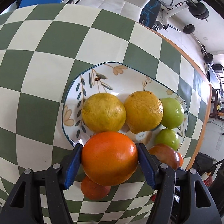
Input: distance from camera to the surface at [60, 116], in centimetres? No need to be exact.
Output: 15 centimetres
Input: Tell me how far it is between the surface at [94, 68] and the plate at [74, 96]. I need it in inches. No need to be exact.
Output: 2 inches
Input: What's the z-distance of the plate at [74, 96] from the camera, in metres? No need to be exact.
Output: 0.14 metres
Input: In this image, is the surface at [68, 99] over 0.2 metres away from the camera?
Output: no
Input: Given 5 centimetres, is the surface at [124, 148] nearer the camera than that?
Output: no
